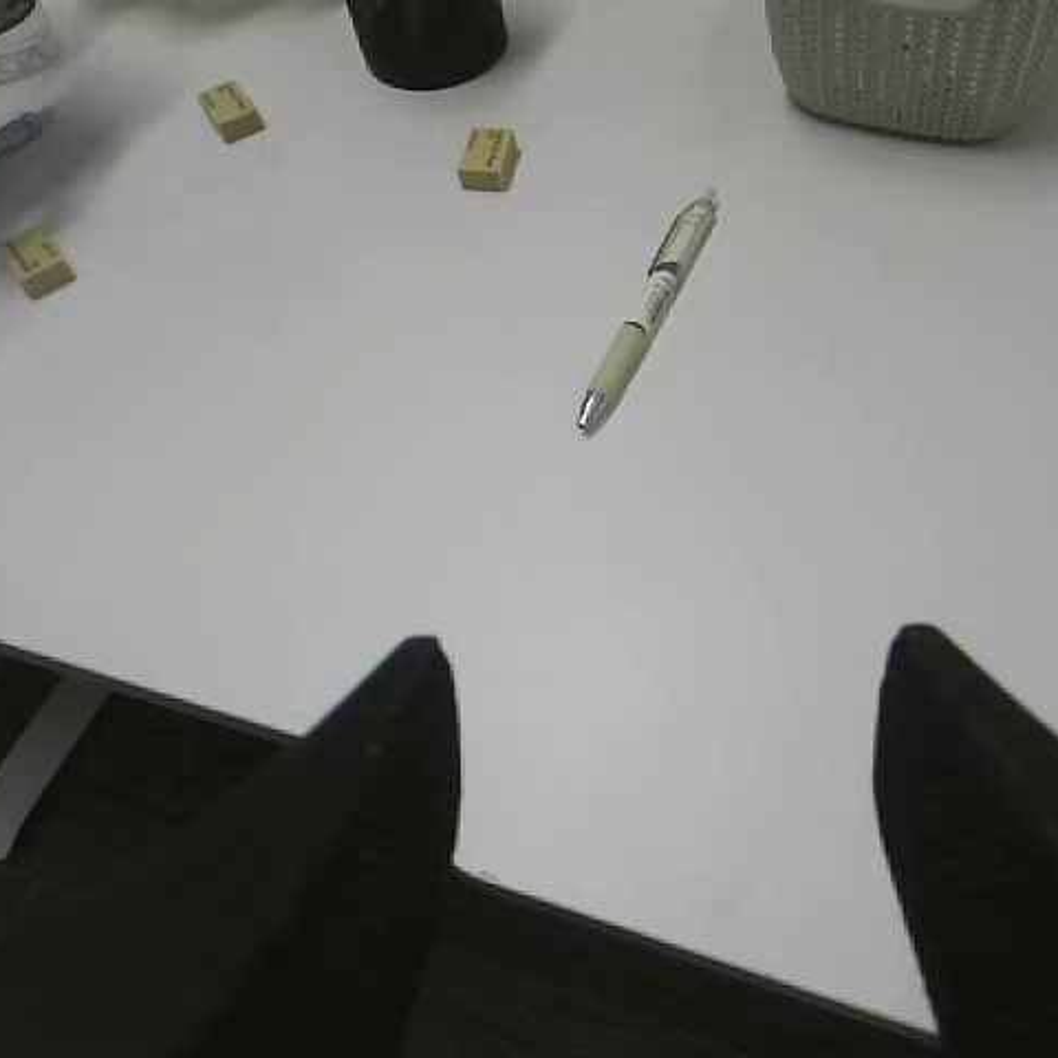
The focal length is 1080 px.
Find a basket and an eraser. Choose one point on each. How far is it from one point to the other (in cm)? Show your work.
Basket: at (920, 67), depth ≈ 46.7 cm
Eraser: at (492, 153), depth ≈ 50.5 cm
Gap in the image plane ≈ 19.2 cm
Depth gap = 50.5 − 46.7 = 3.8 cm
Total distance = √(gap in the image plane² + depth gap²) = √(19.2² + 3.8²) = 19.6 cm
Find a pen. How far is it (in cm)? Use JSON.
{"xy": [693, 225], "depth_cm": 47.9}
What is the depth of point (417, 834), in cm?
10.4
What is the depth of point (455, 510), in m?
0.40
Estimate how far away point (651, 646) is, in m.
0.36
